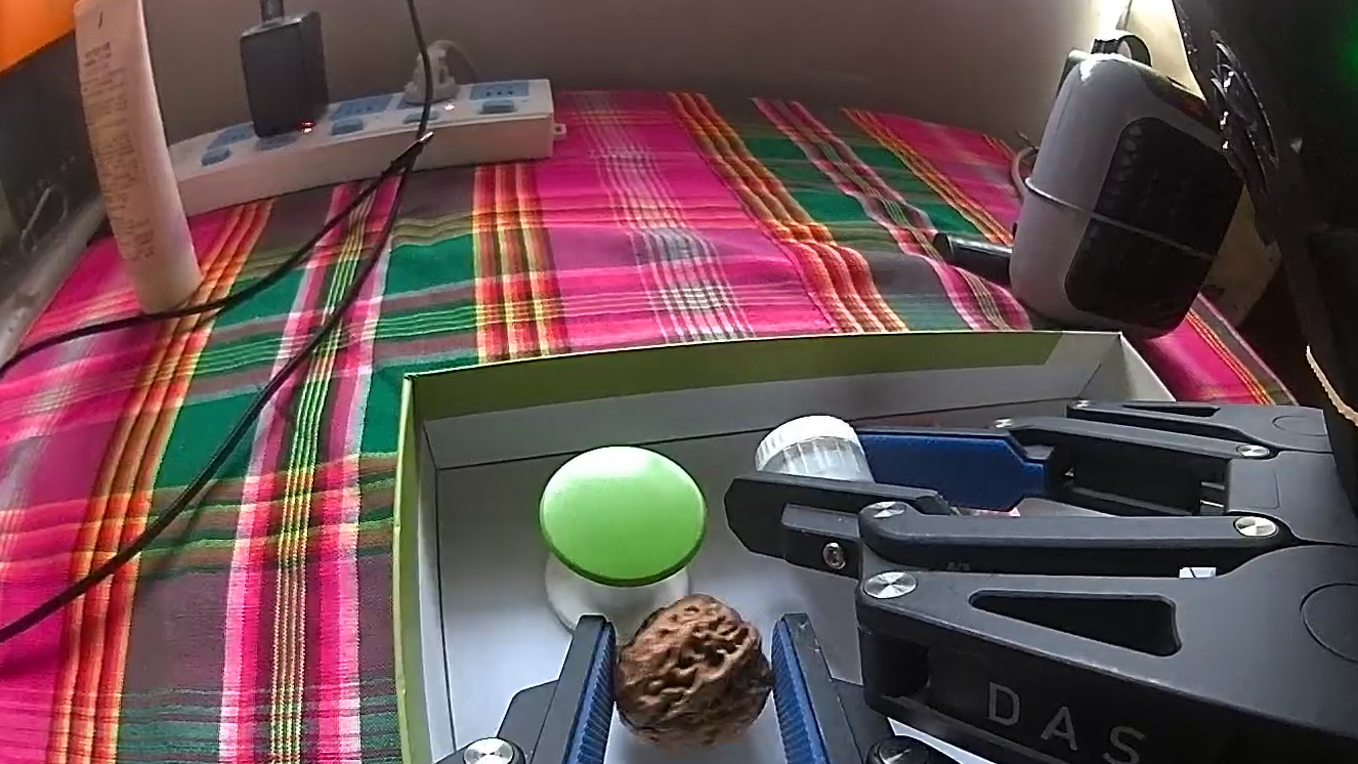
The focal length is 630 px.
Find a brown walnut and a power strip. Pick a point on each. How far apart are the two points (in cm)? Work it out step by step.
Brown walnut: pixel (694, 675), depth ≈ 10.5 cm
Power strip: pixel (490, 121), depth ≈ 27.1 cm
Offset across the image ≈ 23.5 cm
Depth offset = 27.1 − 10.5 = 16.6 cm
Distance = √(offset across the image² + depth offset²) = √(23.5² + 16.6²) = 28.8 cm
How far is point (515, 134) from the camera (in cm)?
28.0
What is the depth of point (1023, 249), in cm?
24.2
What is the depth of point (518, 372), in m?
0.143
